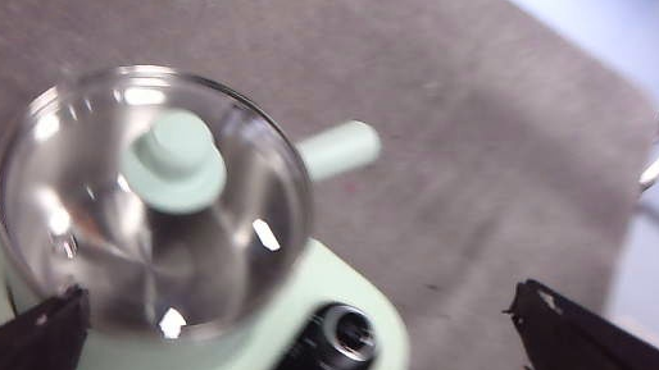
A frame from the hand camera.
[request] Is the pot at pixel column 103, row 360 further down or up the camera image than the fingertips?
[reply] Down
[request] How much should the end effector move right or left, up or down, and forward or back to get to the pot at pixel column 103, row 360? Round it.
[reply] Left by 10cm / down by 11cm / forward by 12cm
